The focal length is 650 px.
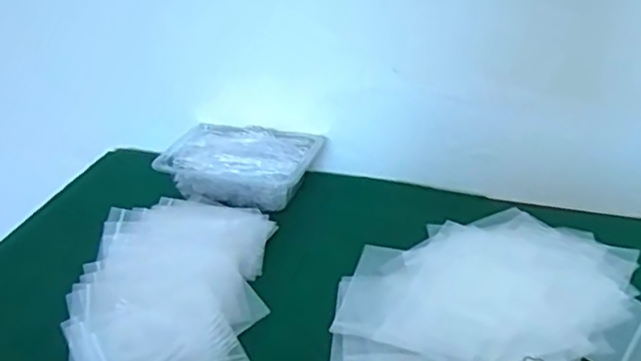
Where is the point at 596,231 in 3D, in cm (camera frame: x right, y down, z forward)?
(26.9, 5.0, 68.5)

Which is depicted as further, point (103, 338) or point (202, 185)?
point (202, 185)

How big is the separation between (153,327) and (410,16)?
532mm

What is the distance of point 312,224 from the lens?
69.5cm

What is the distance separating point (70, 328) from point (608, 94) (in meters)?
0.633

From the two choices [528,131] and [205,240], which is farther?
[528,131]

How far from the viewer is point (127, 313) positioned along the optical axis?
1.829ft

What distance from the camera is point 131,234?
0.627m

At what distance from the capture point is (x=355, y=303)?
602mm

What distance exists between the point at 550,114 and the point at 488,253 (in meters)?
0.261

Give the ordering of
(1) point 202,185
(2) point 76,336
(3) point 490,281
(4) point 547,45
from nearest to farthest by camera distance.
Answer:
(2) point 76,336
(3) point 490,281
(1) point 202,185
(4) point 547,45

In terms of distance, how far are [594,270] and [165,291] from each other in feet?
1.250

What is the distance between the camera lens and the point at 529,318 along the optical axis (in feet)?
1.849

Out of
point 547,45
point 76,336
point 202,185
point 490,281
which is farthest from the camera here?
point 547,45

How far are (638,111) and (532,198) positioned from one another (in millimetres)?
147

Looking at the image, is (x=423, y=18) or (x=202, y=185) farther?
(x=423, y=18)

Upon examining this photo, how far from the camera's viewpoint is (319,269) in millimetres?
641

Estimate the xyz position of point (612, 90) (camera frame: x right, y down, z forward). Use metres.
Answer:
(0.327, -0.103, 0.785)

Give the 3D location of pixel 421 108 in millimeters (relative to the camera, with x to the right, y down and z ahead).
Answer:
(129, -94, 872)

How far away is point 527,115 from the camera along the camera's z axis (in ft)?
2.707

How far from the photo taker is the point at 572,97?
80.7 centimetres

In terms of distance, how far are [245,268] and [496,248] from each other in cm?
23.8

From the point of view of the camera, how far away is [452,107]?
85.5 centimetres
